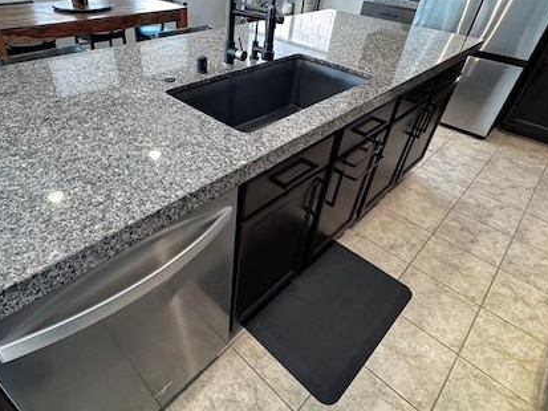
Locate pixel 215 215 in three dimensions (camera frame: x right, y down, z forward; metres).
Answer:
(-0.16, 0.02, 0.85)

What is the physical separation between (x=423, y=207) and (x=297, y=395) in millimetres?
1533

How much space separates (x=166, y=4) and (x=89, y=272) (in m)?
3.32

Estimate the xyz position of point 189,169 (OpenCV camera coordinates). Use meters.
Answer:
(-0.20, -0.09, 0.76)

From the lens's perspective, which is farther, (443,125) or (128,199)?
(443,125)

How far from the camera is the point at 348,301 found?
176 cm

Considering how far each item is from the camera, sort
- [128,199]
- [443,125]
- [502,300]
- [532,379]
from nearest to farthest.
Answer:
[128,199] → [532,379] → [502,300] → [443,125]

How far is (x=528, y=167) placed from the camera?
2.97 m

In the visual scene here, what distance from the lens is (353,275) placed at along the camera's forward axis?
1.89 metres

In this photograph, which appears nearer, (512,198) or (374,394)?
(374,394)

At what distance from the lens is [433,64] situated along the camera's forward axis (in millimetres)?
1604

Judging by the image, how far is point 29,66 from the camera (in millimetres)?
1162

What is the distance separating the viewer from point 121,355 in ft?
2.77

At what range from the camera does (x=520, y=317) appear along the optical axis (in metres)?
1.83

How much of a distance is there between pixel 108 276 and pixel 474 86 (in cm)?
335

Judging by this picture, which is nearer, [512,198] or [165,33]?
[165,33]

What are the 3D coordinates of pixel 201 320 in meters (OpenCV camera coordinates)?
(-0.25, 0.37, 1.11)

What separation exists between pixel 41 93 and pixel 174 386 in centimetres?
111

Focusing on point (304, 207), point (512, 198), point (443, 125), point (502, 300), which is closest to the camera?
point (304, 207)

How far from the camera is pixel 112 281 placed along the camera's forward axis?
0.67m

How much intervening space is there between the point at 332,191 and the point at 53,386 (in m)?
1.14

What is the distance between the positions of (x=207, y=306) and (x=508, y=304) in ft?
5.11

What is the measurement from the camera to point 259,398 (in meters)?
1.36
